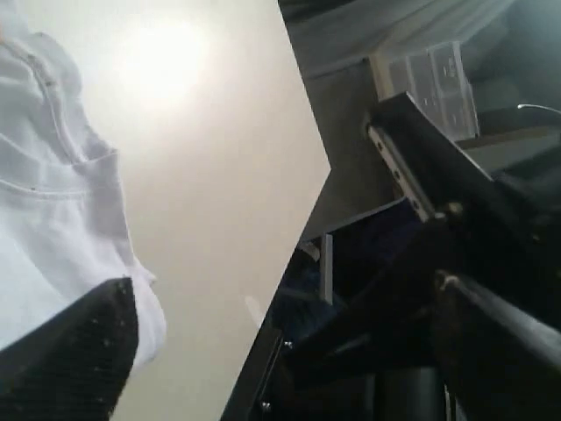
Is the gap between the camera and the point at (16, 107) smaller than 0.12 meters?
Nope
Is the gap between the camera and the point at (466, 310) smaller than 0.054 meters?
Nope
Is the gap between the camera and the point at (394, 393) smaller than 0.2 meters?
Nope
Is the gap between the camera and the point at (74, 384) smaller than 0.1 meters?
Yep
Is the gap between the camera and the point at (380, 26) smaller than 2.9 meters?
Yep
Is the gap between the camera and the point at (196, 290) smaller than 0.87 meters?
Yep
